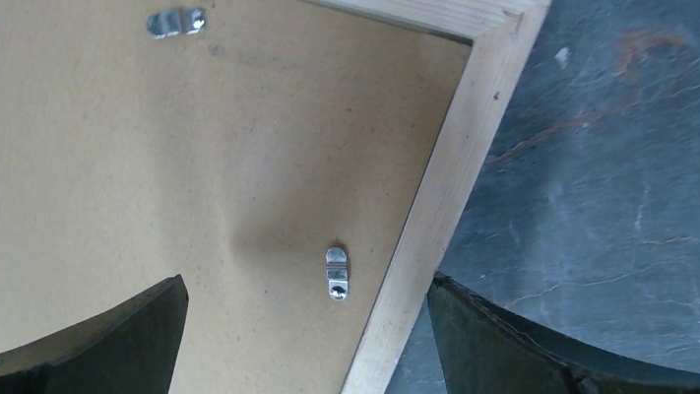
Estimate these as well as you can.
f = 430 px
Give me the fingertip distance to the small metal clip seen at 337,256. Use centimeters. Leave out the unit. 2.6
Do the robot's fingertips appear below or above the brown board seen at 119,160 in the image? below
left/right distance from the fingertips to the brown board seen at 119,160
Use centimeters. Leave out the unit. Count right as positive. -8.0
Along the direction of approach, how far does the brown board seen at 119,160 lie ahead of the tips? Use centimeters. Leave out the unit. 5.9
